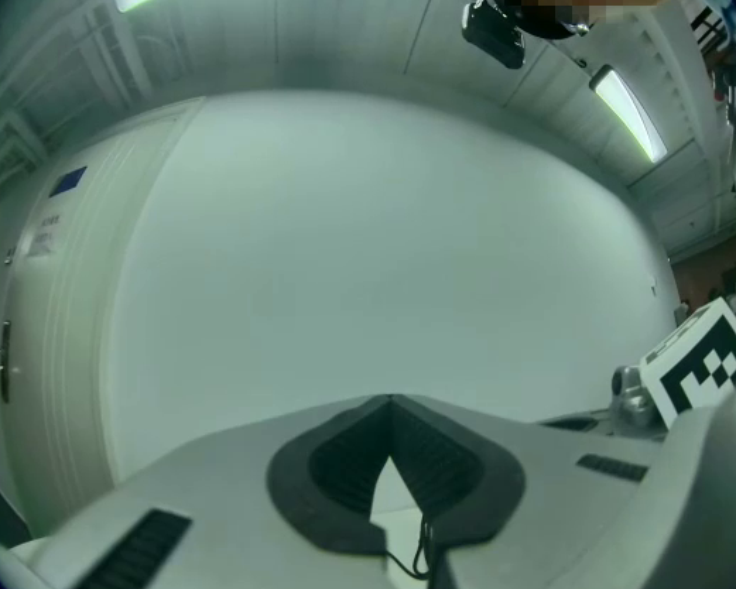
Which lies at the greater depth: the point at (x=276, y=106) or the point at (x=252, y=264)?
The point at (x=276, y=106).
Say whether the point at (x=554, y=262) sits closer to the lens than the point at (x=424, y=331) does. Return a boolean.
False
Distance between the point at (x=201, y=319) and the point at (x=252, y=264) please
Roughly 0.151 metres.
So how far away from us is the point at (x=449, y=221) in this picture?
Roughly 0.559 metres.
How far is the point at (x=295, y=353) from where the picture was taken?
Roughly 0.392 metres.
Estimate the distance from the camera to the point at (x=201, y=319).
Roughly 0.368 metres.
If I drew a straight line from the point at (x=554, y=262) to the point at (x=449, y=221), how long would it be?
Roughly 0.481 metres.
